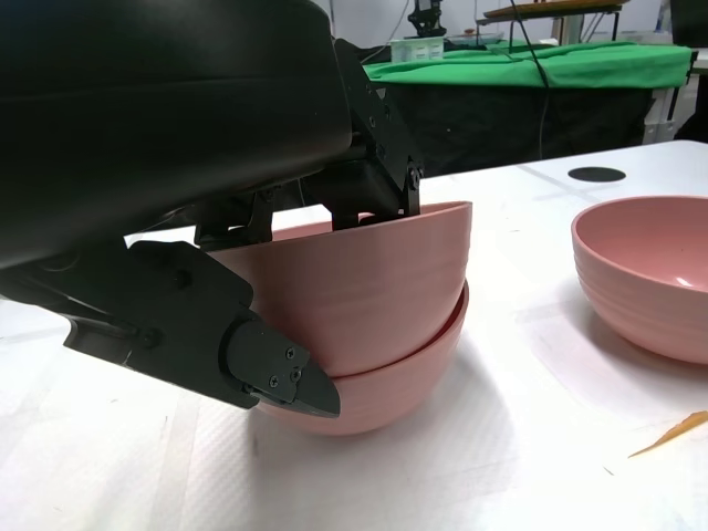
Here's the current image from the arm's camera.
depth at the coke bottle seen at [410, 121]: Coke bottle not visible
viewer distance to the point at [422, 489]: 17.4 centimetres
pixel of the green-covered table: [531, 66]
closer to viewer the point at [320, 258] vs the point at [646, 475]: The point at [320, 258]
